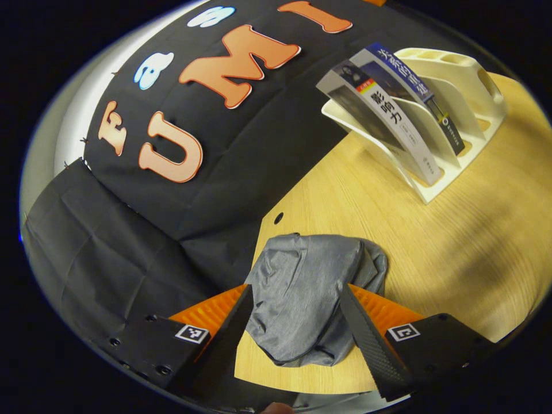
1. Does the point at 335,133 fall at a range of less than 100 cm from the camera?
Yes.
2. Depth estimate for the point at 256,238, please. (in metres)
Roughly 0.982 m.
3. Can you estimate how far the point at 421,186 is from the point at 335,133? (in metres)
Roughly 0.494 m.
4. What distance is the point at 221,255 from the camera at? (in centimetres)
Roughly 98.5 cm.
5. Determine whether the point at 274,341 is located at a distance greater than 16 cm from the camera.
Yes.
